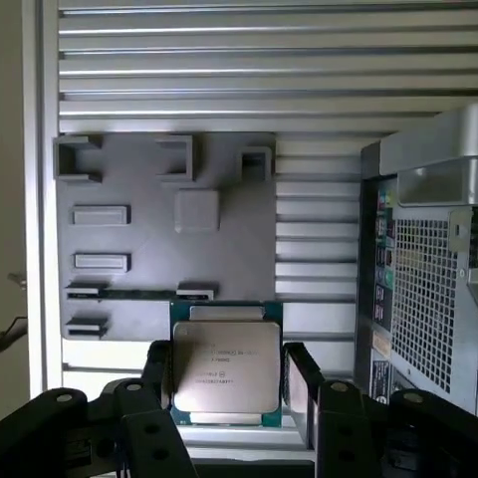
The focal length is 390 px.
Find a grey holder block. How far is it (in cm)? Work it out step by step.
Position in the image: (180, 143)
Opposite edges: (174, 135), (176, 182)
Size in the image = √((176 − 174)² + (182 − 135)²) = 47 px
Real size ≈ 4.0 cm
Depth = focal length × real size ÷ size in the image = 390 × 4.0 ÷ 47 = 33.2 cm
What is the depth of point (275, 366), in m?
0.14
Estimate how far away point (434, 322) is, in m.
0.26
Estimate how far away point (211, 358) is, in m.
0.14
